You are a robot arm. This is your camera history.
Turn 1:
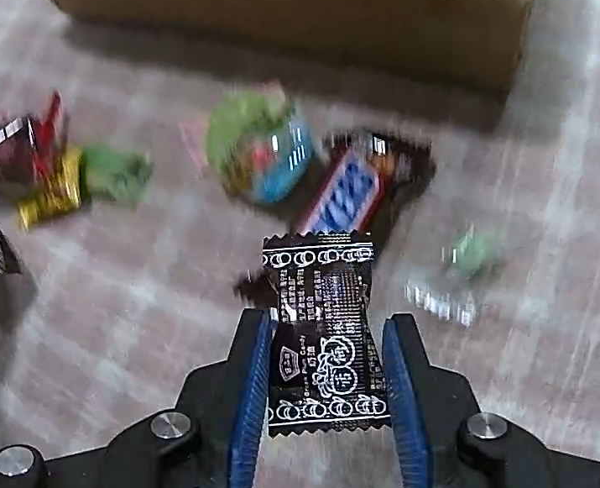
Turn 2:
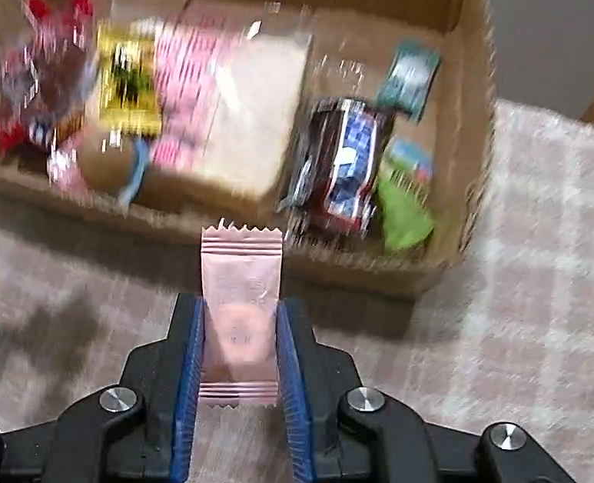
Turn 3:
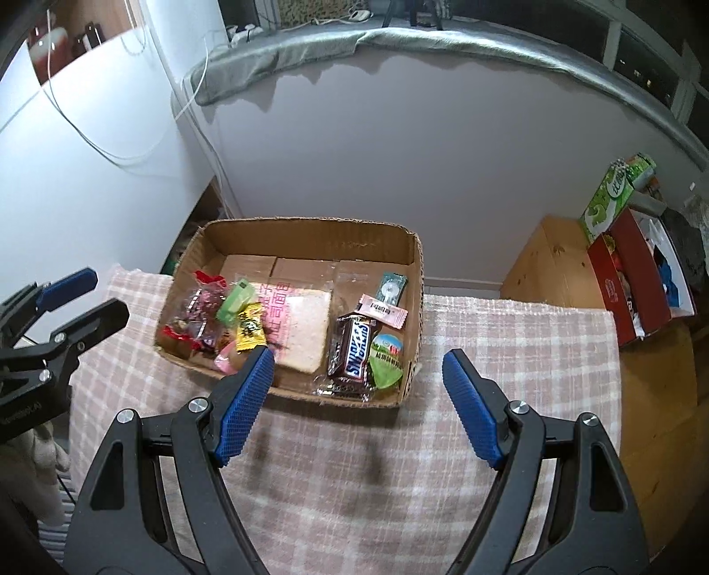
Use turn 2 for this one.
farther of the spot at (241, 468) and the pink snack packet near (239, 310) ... The spot at (241, 468).
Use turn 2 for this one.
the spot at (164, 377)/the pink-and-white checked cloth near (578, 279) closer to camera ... The spot at (164, 377).
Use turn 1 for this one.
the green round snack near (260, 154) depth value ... 193 mm.
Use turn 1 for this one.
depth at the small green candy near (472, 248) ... 183 mm.
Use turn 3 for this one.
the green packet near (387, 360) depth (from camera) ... 230 mm.
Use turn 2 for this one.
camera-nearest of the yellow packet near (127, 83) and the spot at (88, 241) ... The yellow packet near (127, 83).
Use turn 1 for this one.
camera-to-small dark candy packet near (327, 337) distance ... 120 mm.
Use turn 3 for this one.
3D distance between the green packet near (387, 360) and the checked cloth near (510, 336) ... 140 mm.
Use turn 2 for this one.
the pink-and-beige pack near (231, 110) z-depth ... 198 mm.
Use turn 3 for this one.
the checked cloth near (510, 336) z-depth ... 254 mm.
